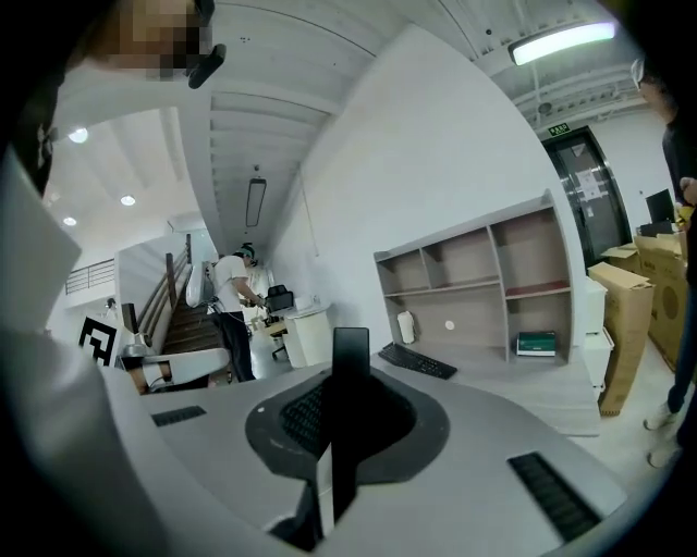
Q1. closer one? point column 230, row 243 / the shelf near column 489, row 283
A1. The shelf near column 489, row 283.

